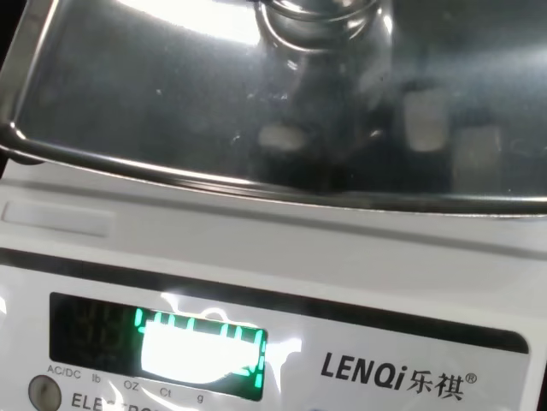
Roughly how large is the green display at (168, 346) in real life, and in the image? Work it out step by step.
Real size ≈ 7.5 cm
Edges: (50, 324), (264, 365)
Apparent size = √((264 - 50)² + (365 - 324)²) = 218 px
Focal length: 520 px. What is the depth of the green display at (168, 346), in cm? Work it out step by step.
Depth = focal length · real size / apparent size = 520 · 7.5 / 218 = 17.9 cm
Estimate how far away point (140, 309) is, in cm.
17.3
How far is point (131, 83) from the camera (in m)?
0.166
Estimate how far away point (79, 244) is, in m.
0.176
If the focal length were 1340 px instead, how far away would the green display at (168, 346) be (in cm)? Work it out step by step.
Depth = focal length · real size / apparent size = 1340 · 7.5 / 218 = 46.1 cm
